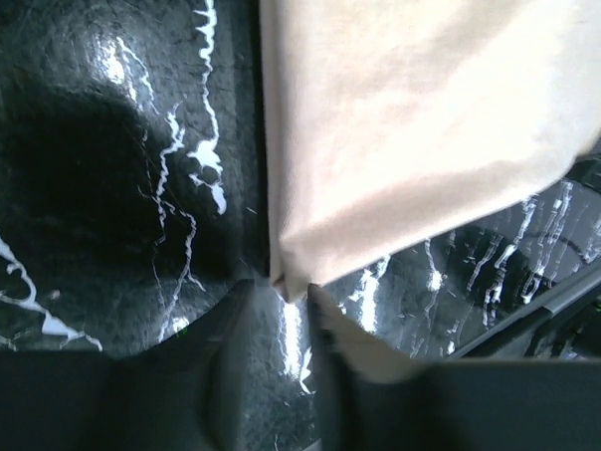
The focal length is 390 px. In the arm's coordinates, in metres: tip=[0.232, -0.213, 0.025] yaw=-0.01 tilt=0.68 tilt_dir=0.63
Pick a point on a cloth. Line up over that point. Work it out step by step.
Cloth: at (418, 114)
Where the gripper would land: (260, 275)
Error right in the picture ≈ 0.064 m
Error up in the picture ≈ 0.061 m
Picture right, in the arm's axes = (cos(yaw), sin(yaw)) = (cos(-0.01), sin(-0.01)) = (1.000, -0.010)
Picture up, in the arm's axes = (-sin(yaw), cos(yaw)) = (0.010, 1.000)
Move = error right × picture right + error up × picture up = 0.064 × (1.000, -0.010) + 0.061 × (0.010, 1.000) = (0.065, 0.060) m
New position = tip + move = (0.232, -0.213) + (0.065, 0.060) = (0.297, -0.153) m
Length of the move = √(0.065² + 0.060²) = 0.088 m
Lined up before the move (within 0.02 m)? 0.088 ≥ 0.02, so no
